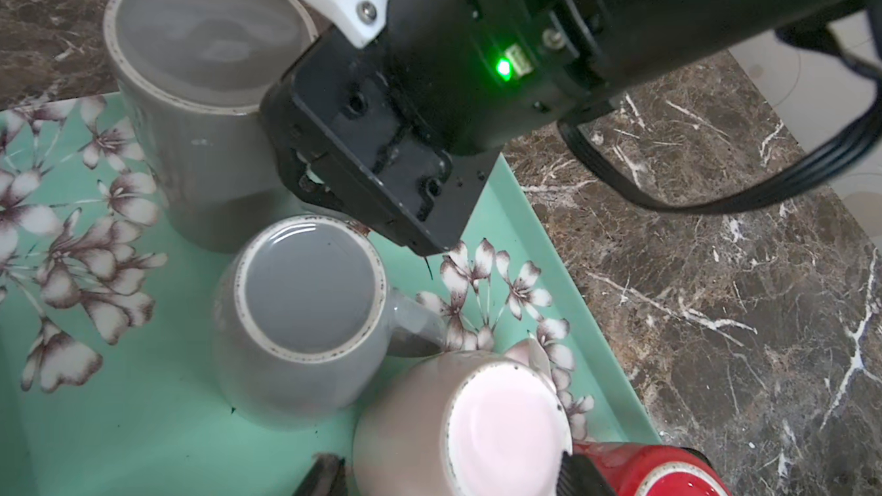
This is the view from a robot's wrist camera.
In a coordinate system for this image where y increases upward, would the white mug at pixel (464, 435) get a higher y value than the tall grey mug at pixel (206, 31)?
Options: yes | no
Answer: no
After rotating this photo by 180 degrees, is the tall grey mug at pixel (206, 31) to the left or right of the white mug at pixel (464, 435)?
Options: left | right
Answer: right
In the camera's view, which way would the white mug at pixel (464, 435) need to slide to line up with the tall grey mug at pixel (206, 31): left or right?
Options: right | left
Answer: left
